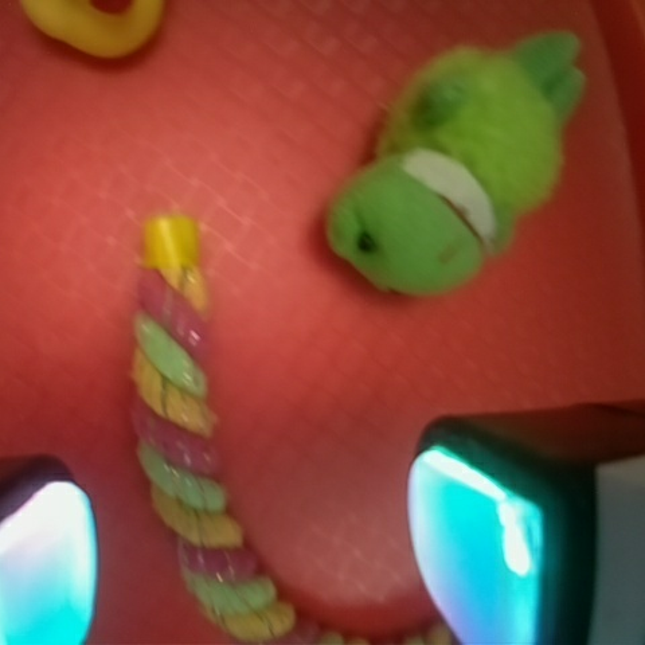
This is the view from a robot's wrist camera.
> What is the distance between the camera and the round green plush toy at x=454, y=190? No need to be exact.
The depth is 0.09 m.
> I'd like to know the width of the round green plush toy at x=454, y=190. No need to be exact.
About 0.04 m across.
